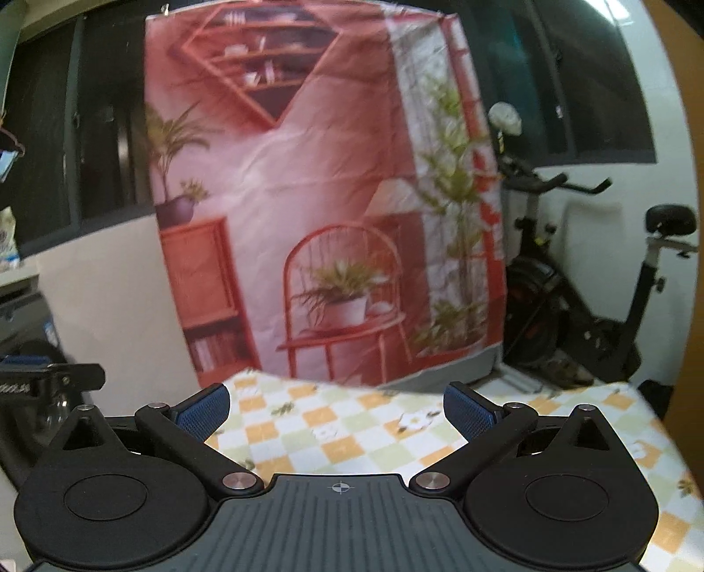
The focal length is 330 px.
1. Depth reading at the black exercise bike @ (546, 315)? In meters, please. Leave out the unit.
1.17
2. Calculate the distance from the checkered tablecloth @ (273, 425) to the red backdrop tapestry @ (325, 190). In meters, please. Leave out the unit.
0.71
